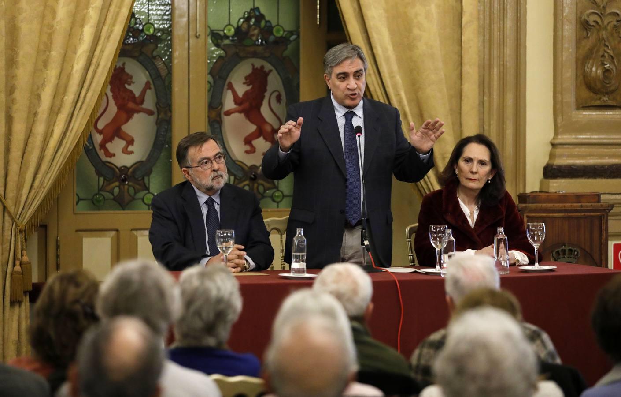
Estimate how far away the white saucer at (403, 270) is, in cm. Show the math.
Edges: (387, 270), (416, 270)
Actual size ≈ 14.0 cm
Size in the image = 416 - 387 = 29 px
Focal length ≈ 1580 px
Depth = focal length * actual size / size in the image = 1580 * 14.0 / 29 = 762.8 cm
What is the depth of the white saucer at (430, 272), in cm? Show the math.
Edges: (416, 270), (441, 272)
Actual size ≈ 11.6 cm
Size in the image = sqrt((441 - 416)^2 + (272 - 270)^2) = 25 px
Depth = focal length * actual size / size in the image = 1580 * 11.6 / 25 = 733.1 cm
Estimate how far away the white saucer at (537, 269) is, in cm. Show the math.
Edges: (518, 268), (556, 268)
Actual size ≈ 17.7 cm
Size in the image = 556 - 518 = 38 px
Depth = focal length * actual size / size in the image = 1580 * 17.7 / 38 = 735.9 cm
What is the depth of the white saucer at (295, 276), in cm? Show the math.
Edges: (278, 275), (317, 276)
Actual size ≈ 16.8 cm
Size in the image = sqrt((317 - 278)^2 + (276 - 275)^2) = 39 px
Depth = focal length * actual size / size in the image = 1580 * 16.8 / 39 = 680.6 cm
